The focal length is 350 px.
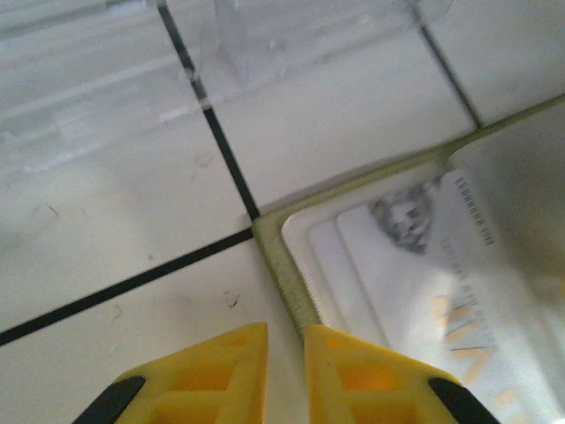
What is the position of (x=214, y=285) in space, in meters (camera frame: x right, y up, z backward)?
(-0.022, -0.023, -0.113)

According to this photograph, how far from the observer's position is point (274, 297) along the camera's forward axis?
0.114 m

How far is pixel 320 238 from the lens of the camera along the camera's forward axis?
0.384 ft

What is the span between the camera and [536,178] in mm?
135

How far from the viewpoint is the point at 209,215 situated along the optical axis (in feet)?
0.386

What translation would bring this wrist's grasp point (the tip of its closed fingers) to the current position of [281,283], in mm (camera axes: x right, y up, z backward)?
(-1, 11, -20)

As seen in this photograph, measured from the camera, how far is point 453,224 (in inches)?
4.78

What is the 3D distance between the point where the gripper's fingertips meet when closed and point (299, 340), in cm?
2.0

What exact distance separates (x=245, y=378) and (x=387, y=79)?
0.124 metres

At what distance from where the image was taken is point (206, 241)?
4.55 inches

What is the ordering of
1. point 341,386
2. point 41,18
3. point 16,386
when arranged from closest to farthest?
point 341,386 → point 16,386 → point 41,18

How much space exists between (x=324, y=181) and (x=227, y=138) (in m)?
0.038

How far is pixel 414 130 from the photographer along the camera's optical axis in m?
0.137

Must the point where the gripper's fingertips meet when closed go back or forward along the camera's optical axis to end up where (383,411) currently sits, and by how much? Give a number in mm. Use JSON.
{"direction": "back", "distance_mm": 35}

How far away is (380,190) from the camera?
127 millimetres

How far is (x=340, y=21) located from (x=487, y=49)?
0.067 m

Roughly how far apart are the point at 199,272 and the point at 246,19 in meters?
0.098

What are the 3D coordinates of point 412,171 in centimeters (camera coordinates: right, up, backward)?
(5.0, 1.6, -13.2)

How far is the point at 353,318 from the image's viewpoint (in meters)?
0.108

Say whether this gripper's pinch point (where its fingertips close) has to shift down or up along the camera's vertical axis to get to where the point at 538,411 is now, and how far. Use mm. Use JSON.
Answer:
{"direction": "down", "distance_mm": 28}

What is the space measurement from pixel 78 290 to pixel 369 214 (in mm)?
97

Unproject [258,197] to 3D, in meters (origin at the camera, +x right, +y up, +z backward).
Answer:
(-0.008, 0.006, -0.121)

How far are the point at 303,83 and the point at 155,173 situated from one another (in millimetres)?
65

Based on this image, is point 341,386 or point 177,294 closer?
point 341,386

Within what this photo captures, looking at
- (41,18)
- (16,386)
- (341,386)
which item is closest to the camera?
(341,386)

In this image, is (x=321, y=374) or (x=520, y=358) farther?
(x=520, y=358)

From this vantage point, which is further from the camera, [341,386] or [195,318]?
[195,318]
